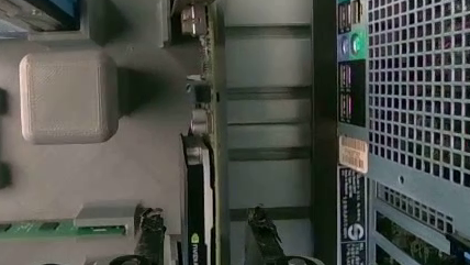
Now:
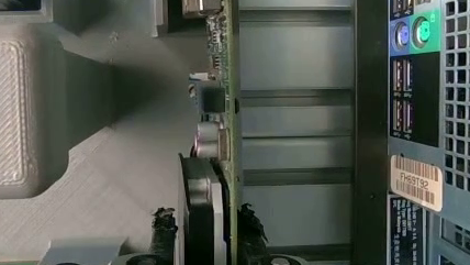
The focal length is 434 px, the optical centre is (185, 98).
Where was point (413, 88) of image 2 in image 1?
[352, 85]
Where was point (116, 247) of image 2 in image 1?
[133, 208]
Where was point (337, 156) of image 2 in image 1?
[300, 138]
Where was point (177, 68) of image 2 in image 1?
[177, 71]
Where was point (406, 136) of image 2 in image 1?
[348, 121]
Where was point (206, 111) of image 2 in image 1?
[199, 101]
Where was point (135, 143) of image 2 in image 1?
[146, 128]
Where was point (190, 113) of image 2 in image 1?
[187, 103]
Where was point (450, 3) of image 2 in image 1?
[370, 25]
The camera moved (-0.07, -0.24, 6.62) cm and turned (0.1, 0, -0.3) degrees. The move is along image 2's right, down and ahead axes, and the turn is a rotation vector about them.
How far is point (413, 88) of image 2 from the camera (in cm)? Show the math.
Match in image 1: (352, 85)
Lens distortion: small
Without the rotation = (352, 85) rotated by (-0.1, 0, 0.3) degrees = (352, 87)
Parallax in x = 352 - 413 = -61 px
Pixels from centre = 352 - 185 = 167 px
Depth = (focal length * move right - pixels from centre * move ahead) / parallax = (434 * (-0.07) - 167 * 6.62) / (-61) = (-30.38 - 1105.54) / (-61) = -1135.92 / (-61) = 18.6 cm
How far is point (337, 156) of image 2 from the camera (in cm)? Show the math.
Match in image 1: (300, 138)
Lens distortion: small
Without the rotation = (300, 138) rotated by (-0.1, 0, 0.3) degrees = (300, 139)
Parallax in x = 300 - 337 = -37 px
Pixels from centre = 300 - 185 = 115 px
Depth = (focal length * move right - pixels from centre * move ahead) / parallax = (434 * (-0.07) - 115 * 6.62) / (-37) = (-30.38 - 761.3) / (-37) = -791.68 / (-37) = 21.4 cm
